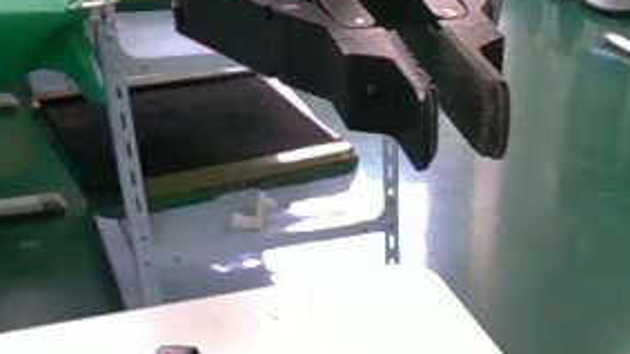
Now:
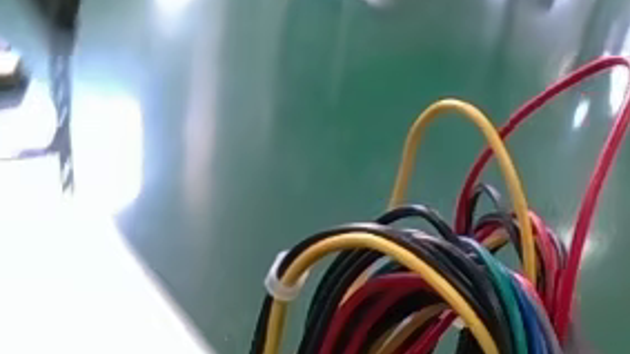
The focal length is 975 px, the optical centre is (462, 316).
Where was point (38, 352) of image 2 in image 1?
out of view
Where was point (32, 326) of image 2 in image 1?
out of view
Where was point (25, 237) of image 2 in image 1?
[380, 302]
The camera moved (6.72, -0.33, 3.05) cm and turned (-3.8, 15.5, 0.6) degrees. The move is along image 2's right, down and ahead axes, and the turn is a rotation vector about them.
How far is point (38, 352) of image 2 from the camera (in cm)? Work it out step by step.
In image 1: out of view, so can't triangulate
Estimated depth ≈ 84.9 cm
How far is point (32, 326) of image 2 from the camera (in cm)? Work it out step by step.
In image 1: out of view, so can't triangulate
Estimated depth ≈ 87.7 cm
